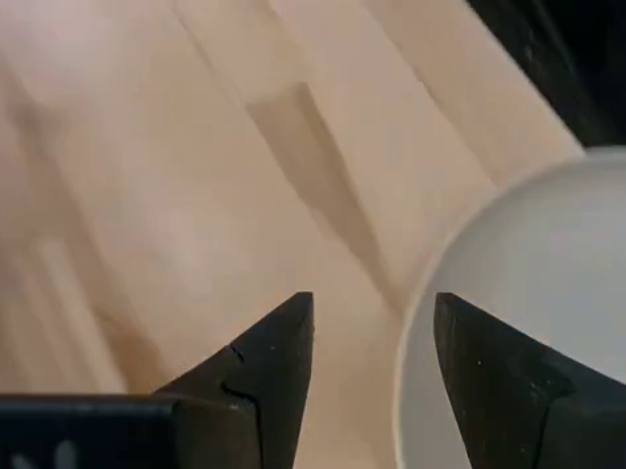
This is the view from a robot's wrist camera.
- Is pixel column 481, row 390 at a shallower depth than pixel column 0, row 138?
- Yes
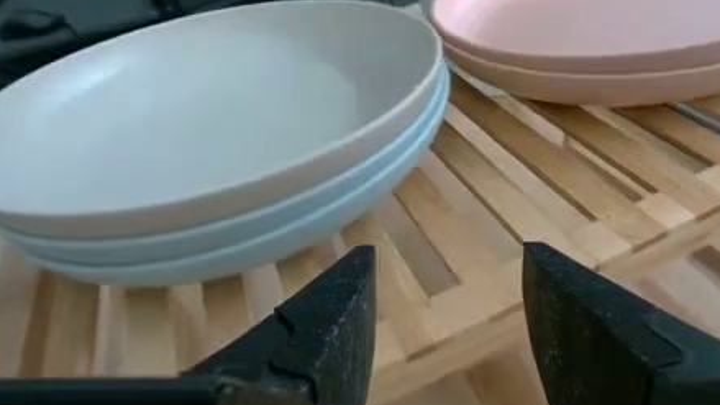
- Is pixel column 233, row 320 at a shallower depth than pixel column 583, row 31?
- Yes
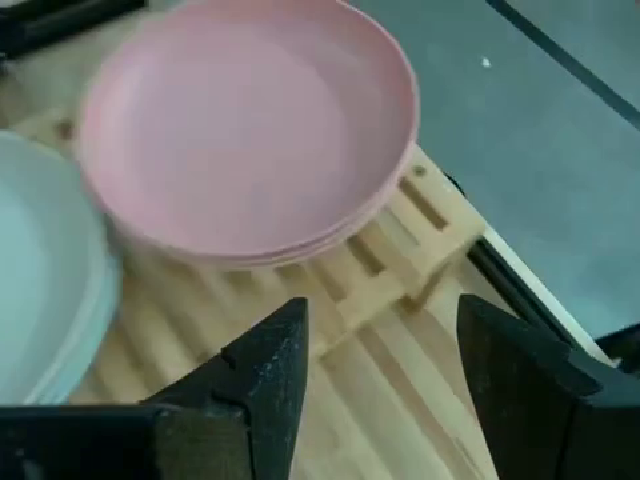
- Is pixel column 630, row 120 at a shallower depth than pixel column 372, row 223?
- No
